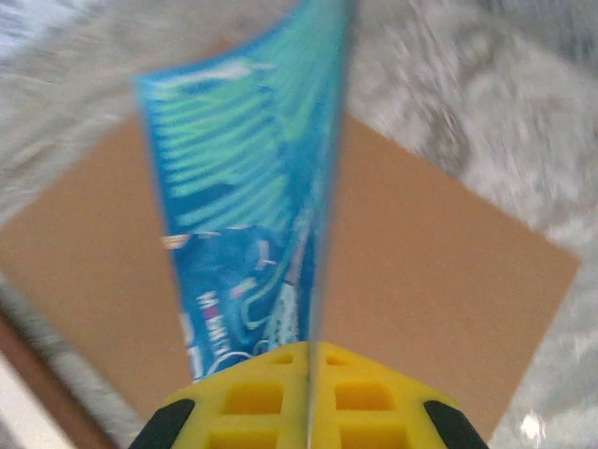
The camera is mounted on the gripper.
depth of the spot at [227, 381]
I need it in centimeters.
Approximately 7.0 centimeters.
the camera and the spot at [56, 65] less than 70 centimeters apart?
Yes
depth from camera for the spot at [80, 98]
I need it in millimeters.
Looks like 367 millimeters.
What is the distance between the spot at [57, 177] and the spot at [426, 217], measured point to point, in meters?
~0.333 meters
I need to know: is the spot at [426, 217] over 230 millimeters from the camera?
Yes
